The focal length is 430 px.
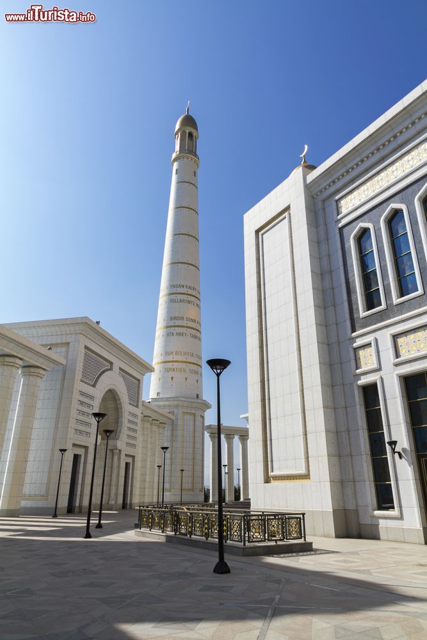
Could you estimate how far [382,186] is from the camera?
48.9 ft

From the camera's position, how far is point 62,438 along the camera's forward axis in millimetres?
23359

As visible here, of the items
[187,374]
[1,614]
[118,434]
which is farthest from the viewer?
[187,374]

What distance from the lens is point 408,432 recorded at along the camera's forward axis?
12.6 metres

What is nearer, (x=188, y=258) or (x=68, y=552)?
(x=68, y=552)

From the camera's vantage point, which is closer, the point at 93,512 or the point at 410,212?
the point at 410,212

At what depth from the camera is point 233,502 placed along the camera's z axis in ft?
99.9

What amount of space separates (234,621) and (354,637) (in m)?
1.34

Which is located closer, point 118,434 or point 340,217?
point 340,217

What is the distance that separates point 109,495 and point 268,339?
60.0ft

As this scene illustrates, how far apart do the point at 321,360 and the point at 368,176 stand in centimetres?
679

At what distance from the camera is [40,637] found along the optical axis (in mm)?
4371

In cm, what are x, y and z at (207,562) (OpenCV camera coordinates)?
(-13, 505, 905)

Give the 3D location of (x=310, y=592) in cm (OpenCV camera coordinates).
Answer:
(138, 391, 621)

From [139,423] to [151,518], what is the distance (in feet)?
61.4

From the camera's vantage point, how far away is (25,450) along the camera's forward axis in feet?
69.6

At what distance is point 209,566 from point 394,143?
13688 mm

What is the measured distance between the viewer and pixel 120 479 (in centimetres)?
2922

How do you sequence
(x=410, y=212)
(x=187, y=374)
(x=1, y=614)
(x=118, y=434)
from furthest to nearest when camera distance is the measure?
(x=187, y=374) → (x=118, y=434) → (x=410, y=212) → (x=1, y=614)

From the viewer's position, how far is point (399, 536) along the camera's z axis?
12328 mm

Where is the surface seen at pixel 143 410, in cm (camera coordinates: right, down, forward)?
(-539, 694, 3325)

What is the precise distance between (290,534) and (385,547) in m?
2.48

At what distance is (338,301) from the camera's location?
16.0m
